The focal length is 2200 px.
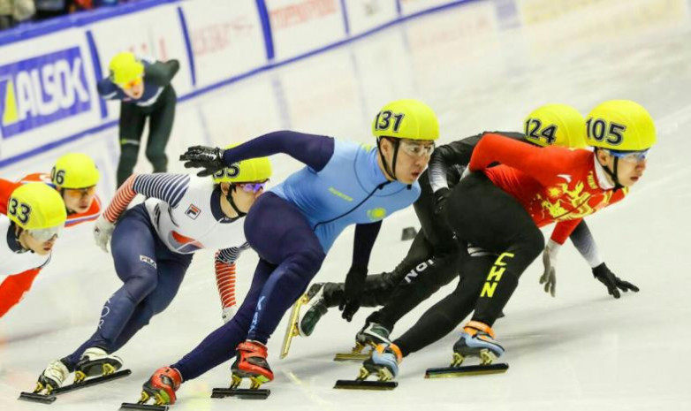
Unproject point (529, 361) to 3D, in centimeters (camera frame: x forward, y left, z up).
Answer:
(881, -74, -63)

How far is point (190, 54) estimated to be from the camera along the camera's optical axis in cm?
2936

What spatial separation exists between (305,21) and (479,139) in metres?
23.9

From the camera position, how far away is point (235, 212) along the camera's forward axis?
432 inches

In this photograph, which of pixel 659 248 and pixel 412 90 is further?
pixel 412 90

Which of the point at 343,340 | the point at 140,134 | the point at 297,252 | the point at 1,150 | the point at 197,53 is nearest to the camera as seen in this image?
the point at 297,252

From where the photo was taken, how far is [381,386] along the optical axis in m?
8.73

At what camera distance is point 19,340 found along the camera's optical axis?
12.1 meters

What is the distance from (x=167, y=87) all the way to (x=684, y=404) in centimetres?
1260

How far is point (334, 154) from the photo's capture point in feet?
29.9

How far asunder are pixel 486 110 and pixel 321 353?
11.4 meters

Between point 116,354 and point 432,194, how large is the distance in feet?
6.09

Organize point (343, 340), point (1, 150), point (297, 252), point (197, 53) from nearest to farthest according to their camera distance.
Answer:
point (297, 252), point (343, 340), point (1, 150), point (197, 53)

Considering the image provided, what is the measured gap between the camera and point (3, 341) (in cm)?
1215

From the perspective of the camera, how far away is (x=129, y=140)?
1892 centimetres

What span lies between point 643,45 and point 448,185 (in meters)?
16.2

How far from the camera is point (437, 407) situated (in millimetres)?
8055

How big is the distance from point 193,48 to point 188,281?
16064 millimetres

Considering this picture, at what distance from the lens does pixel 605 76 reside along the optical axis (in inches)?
909

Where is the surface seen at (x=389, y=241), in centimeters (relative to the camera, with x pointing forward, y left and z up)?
(1430, -28, -24)

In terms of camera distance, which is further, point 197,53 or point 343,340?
point 197,53

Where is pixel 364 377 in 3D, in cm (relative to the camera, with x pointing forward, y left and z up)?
(889, -8, -70)

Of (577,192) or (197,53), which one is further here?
(197,53)
